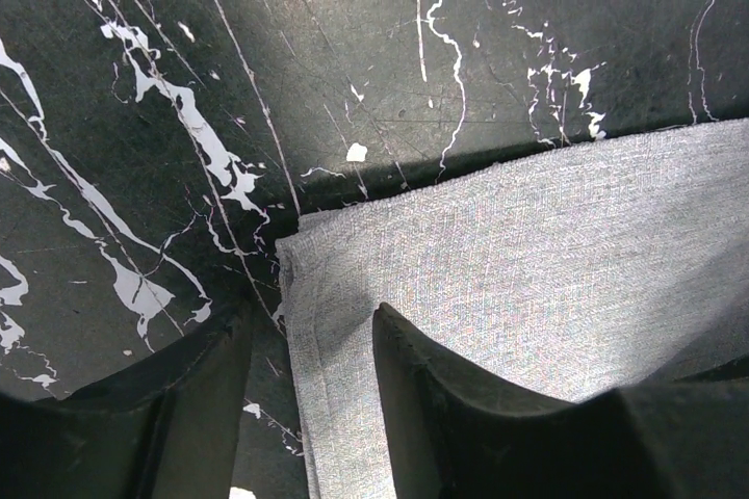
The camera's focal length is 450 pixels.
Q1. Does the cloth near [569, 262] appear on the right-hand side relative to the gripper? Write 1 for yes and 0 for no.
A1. 1

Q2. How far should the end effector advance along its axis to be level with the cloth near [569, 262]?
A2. 2.2 centimeters

